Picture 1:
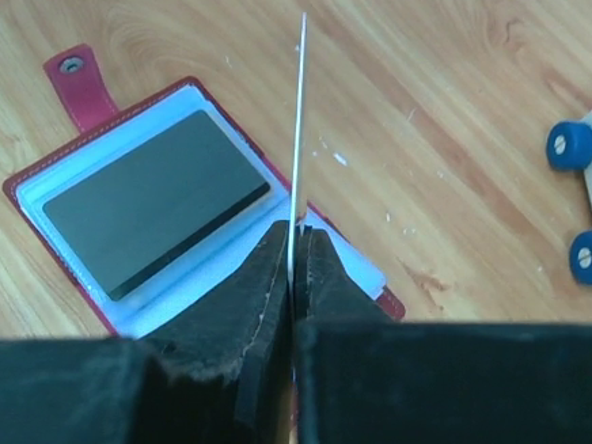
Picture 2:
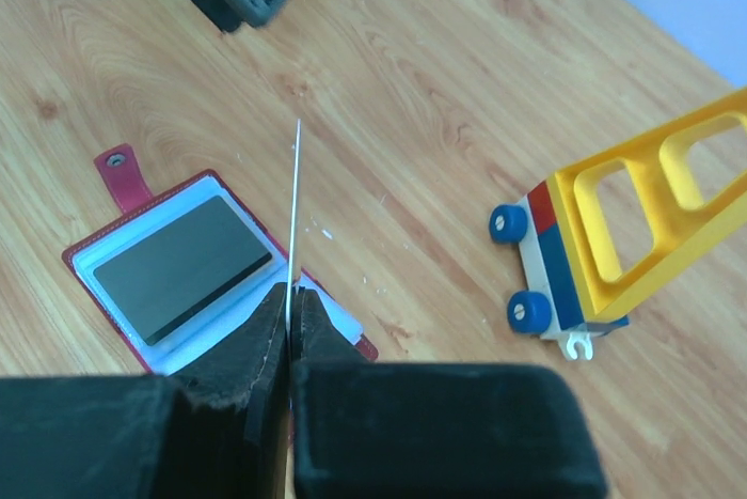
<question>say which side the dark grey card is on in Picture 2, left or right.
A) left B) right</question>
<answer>A</answer>
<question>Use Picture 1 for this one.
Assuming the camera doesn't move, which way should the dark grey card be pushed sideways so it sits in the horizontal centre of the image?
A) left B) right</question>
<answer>B</answer>
